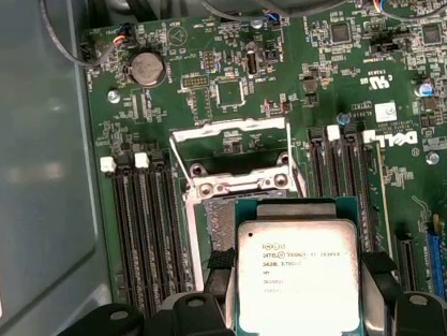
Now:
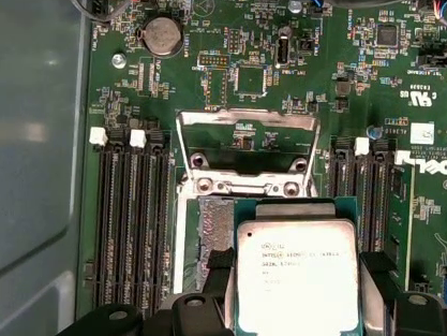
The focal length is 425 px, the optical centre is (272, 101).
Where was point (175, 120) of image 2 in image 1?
[169, 140]
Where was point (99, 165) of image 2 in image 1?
[112, 189]
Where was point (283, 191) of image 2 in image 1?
[274, 183]
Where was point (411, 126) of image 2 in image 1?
[374, 107]
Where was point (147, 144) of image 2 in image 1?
[150, 163]
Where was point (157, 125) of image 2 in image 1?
[156, 145]
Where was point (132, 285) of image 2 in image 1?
[159, 286]
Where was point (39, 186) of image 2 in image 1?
[66, 215]
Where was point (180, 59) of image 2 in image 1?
[166, 86]
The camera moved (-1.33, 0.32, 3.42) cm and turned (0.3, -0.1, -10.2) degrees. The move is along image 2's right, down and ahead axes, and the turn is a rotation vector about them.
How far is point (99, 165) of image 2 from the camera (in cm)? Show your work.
Match in image 1: (112, 189)
Lens distortion: small
Corrected for the turn = (112, 189) rotated by (-0.3, 0.1, 10.2) degrees = (99, 162)
Parallax in y = 162 − 165 = -3 px, too small to triangulate
Depth by eye ≈ 22.8 cm
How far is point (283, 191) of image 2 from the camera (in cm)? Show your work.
Match in image 1: (274, 183)
Lens distortion: small
Corrected for the turn = (274, 183) rotated by (-0.3, 0.1, 10.2) degrees = (260, 184)
Parallax in x = 260 − 283 = -23 px
Pixels from centre = 260 − 272 = -12 px
Depth = (focal length × move right − pixels from centre × move ahead) / parallax = (425 × (-1.33) − (-12) × 3.42) / (-23) = (-565.25 − (-41.04)) / (-23) = -524.21 / (-23) = 22.8 cm
